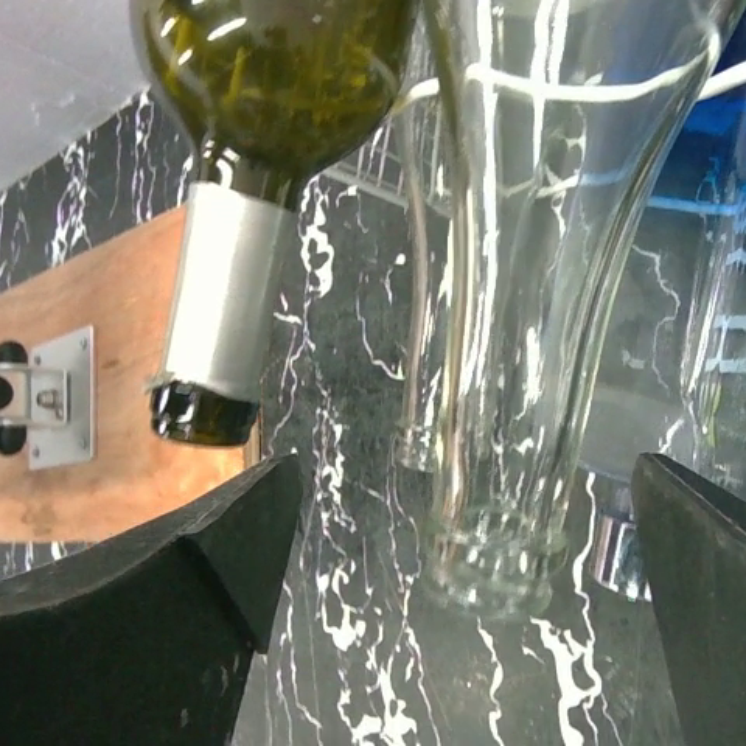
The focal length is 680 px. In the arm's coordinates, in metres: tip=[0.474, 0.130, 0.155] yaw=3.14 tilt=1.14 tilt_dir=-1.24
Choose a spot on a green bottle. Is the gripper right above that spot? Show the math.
Green bottle: at (264, 62)
Where the gripper would land: (465, 466)
Error right in the image ≈ -0.042 m
Error up in the image ≈ 0.100 m
Image right, in the arm's axes = (cos(yaw), sin(yaw)) = (cos(3.14), sin(3.14)) = (-1.000, 0.002)
Image up, in the arm's axes = (-sin(yaw), cos(yaw)) = (-0.002, -1.000)
Move = error right · image right + error up · image up = -0.042 · (-1.000, 0.002) + 0.100 · (-0.002, -1.000) = (0.042, -0.100) m
Goal = tip + move = (0.474, 0.130) + (0.042, -0.100) = (0.516, 0.030) m
Length of the move = √(0.042² + (-0.100)²) = 0.108 m
Lined up (within 0.02 m)? 0.108 ≥ 0.02, so no
